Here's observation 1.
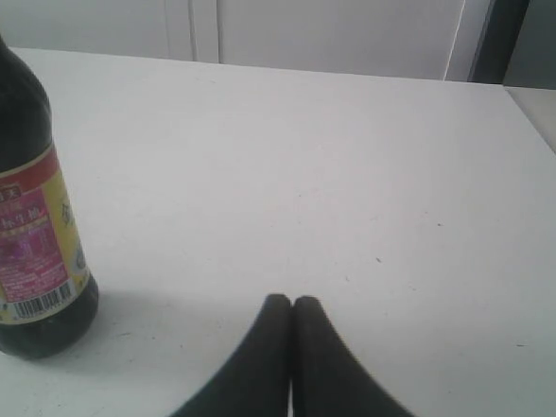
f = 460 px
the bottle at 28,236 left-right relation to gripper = left
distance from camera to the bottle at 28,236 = 0.23 meters
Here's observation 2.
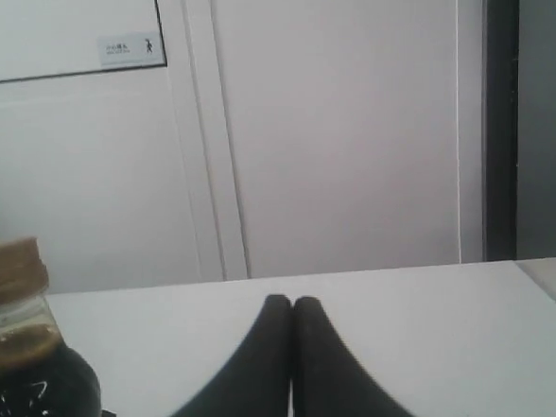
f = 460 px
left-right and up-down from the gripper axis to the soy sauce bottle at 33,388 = 0.13 meters to the left and 0.09 meters down
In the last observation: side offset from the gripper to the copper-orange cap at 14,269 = 0.13 meters to the left
